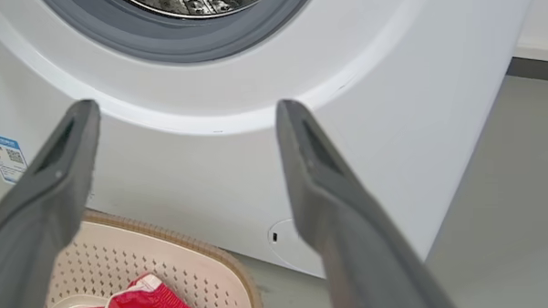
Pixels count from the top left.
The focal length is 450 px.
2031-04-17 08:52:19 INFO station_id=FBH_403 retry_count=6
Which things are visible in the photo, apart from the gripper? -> Washing machine, basket, red and white cloth, floor
Guess how far pixel <348, 30> is from the lens. A rough figure will do. Tell me briefly. -> 390 mm, roughly.
distance camera the machine at <418, 38>
A rough figure will do. Tell me briefly. -> Around 364 mm.
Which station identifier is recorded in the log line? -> The recorded station identifier is FBH_403.
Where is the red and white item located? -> The red and white item is in the perforated basket.
Which one is closer to the lens, pixel <8, 234> or pixel <18, 53>, in this image? Answer in a sentence. -> The nearer one is pixel <8, 234>.
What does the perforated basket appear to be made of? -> Plastic
